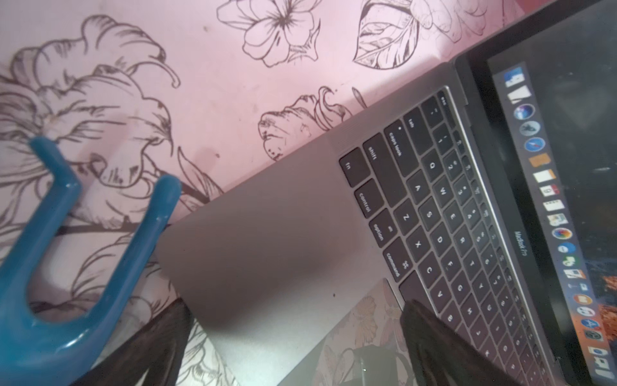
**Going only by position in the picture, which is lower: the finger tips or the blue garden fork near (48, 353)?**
the blue garden fork near (48, 353)

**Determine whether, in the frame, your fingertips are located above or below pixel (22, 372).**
above

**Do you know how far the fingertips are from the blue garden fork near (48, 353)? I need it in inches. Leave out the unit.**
3.5

